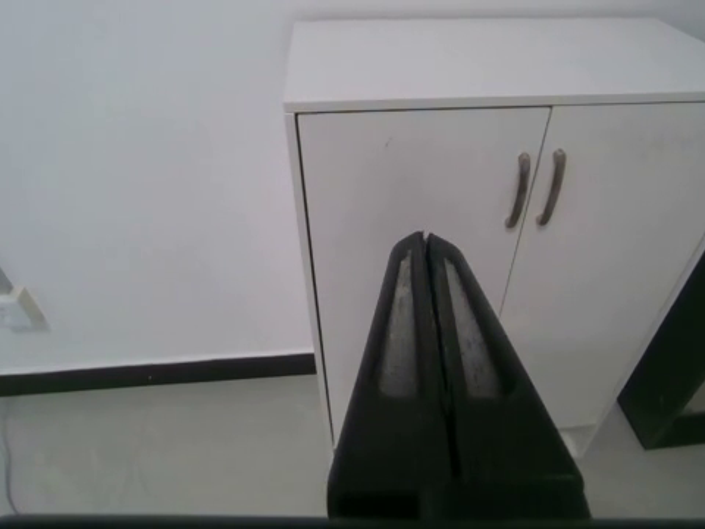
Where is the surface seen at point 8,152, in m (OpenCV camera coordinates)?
(-0.502, -0.164, 0.744)

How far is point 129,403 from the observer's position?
108.3 centimetres

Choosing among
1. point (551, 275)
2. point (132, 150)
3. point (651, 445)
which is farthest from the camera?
point (651, 445)

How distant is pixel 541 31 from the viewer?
60.1cm

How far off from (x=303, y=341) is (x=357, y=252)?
549 millimetres

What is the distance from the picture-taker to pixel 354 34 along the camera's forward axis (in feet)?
1.927

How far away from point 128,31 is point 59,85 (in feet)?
0.425

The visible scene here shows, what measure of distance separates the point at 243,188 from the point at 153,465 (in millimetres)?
603

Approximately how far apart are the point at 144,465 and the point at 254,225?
21.72 inches

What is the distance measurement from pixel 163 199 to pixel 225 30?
29.2cm

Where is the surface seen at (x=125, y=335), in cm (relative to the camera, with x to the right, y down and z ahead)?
(-45.7, 14.5, 101.0)

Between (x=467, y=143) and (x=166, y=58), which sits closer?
(x=467, y=143)

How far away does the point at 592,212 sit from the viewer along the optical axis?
1.771 feet

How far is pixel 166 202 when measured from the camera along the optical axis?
811mm

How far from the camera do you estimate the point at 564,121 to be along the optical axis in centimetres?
46.2

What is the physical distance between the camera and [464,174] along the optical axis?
492mm

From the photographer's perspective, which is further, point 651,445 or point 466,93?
point 651,445

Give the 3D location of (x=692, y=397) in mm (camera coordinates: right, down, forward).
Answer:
(618, 242, 828)

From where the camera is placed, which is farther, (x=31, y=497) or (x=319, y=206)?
(x=31, y=497)

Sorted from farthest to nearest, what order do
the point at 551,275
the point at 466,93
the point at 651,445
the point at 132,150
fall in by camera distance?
1. the point at 651,445
2. the point at 132,150
3. the point at 551,275
4. the point at 466,93

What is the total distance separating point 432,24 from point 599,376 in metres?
0.602

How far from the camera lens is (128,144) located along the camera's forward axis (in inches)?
29.38

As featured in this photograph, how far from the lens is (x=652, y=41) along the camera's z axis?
573 mm
